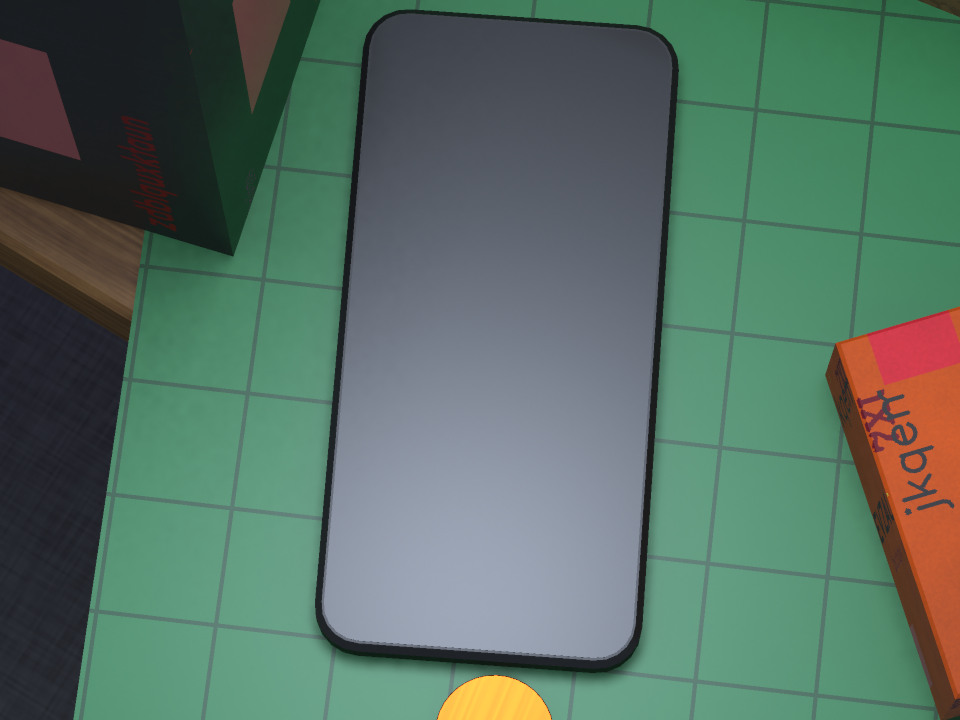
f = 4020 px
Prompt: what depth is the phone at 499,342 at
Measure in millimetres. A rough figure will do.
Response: It's roughly 869 mm from the lens.

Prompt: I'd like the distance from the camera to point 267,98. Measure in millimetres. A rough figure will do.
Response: The camera is 862 mm from point 267,98.

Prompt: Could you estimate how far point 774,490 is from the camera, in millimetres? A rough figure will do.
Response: Around 869 mm.

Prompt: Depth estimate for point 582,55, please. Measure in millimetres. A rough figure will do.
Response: It's roughly 886 mm from the lens.

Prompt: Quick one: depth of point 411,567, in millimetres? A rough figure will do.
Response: Around 856 mm.

